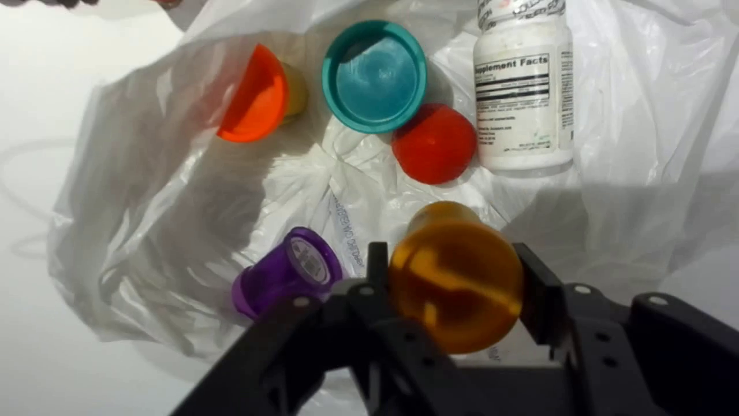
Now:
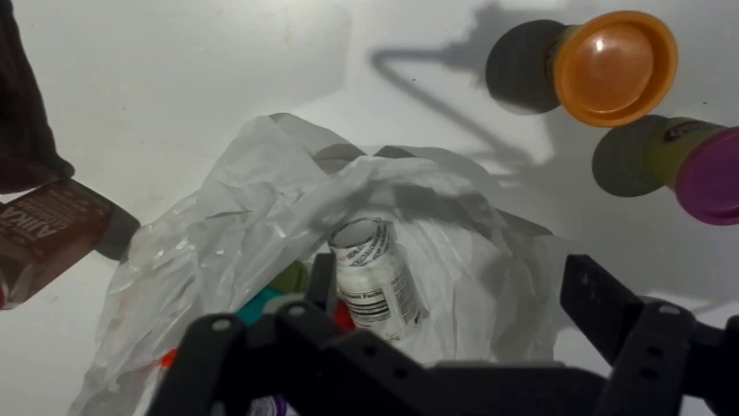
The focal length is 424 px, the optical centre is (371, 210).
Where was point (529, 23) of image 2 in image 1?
out of view
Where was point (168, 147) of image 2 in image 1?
out of view
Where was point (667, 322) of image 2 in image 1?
on the gripper
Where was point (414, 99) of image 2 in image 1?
out of view
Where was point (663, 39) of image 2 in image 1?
out of view
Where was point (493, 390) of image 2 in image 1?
on the gripper
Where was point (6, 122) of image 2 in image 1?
out of view
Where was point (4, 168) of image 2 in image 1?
out of view
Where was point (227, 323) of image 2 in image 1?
on the gripper
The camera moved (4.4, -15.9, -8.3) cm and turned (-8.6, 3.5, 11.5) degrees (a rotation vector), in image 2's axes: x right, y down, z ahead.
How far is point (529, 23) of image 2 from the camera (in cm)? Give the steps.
Same point in image 1: out of view, so can't triangulate
Depth ~ 23.6 cm
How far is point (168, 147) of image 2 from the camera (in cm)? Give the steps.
Same point in image 1: out of view, so can't triangulate
Depth ~ 28.4 cm
